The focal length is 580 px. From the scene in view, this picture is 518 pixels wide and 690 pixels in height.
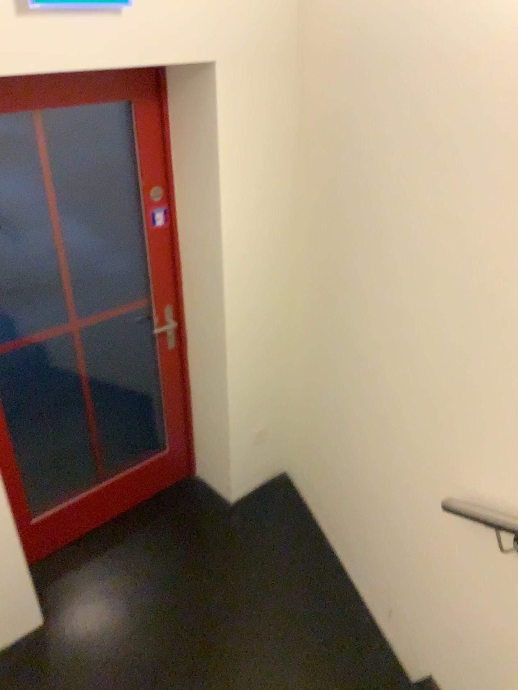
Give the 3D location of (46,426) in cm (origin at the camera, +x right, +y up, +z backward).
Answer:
(-125, -52, -341)

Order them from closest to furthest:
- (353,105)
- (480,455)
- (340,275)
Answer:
(480,455) < (353,105) < (340,275)

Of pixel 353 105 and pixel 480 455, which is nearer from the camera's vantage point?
pixel 480 455

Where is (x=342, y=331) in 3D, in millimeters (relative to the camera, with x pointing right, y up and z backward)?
(332, 23, -2275)

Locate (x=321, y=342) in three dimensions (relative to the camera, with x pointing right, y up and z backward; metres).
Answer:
(0.28, -0.02, -2.54)

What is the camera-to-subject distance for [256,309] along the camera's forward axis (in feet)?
8.81

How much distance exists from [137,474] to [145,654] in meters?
0.93

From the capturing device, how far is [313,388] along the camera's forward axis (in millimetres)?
2746

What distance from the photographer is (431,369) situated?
1731 mm

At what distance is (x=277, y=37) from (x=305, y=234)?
0.77 m

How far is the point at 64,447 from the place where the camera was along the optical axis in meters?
3.49

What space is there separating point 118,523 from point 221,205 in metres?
1.71

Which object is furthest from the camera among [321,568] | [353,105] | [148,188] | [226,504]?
[226,504]

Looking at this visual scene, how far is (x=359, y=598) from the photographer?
254 centimetres

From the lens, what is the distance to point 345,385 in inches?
91.9

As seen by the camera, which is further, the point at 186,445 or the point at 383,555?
the point at 186,445

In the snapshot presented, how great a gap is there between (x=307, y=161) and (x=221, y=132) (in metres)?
0.40

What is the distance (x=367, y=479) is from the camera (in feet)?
7.54

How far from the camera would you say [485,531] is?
1627 millimetres

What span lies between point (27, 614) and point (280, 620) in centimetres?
105

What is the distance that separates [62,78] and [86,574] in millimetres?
2109

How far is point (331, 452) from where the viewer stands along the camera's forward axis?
2598 mm
